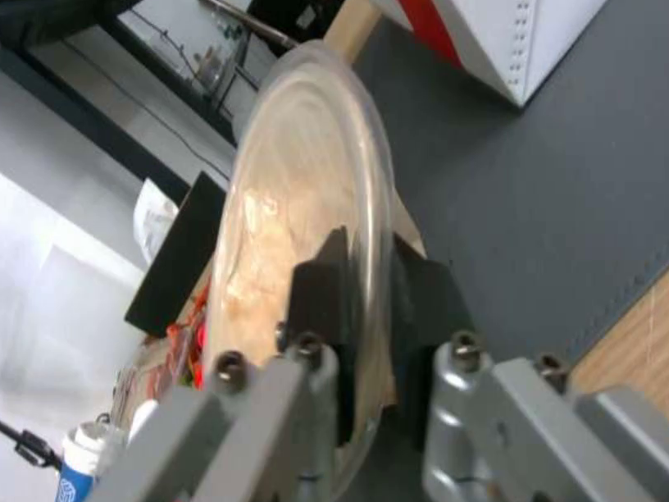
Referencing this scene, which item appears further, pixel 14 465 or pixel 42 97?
pixel 14 465

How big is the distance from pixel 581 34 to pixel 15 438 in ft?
3.326

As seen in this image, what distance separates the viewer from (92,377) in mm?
894

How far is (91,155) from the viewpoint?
0.893m

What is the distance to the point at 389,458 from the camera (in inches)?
6.94

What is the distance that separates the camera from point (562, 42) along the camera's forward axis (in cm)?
17.4

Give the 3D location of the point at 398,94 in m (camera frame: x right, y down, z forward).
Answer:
(0.052, -0.096, 0.323)

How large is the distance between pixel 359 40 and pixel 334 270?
43.0 centimetres

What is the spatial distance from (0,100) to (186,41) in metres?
1.737

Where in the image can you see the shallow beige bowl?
(297, 199)

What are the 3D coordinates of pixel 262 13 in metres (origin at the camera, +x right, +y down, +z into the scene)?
(-0.451, -1.116, 2.454)

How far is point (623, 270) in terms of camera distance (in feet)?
0.410

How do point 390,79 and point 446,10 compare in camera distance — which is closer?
point 446,10

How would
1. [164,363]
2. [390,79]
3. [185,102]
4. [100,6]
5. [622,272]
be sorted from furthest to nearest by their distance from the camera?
[185,102] > [100,6] > [164,363] > [390,79] > [622,272]

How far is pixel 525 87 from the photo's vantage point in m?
0.181

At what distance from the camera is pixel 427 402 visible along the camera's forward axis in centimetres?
9.7

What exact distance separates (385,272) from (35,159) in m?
0.901

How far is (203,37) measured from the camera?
7.787 feet
